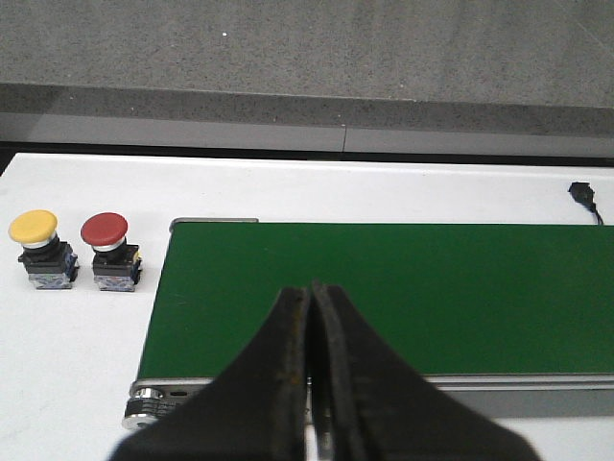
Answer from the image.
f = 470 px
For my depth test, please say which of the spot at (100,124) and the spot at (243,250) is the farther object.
I think the spot at (100,124).
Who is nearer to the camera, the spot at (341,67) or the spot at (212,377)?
The spot at (212,377), I think.
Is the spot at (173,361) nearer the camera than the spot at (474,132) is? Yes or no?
yes
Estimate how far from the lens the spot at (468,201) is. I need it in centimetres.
Looks like 57.3 centimeters.
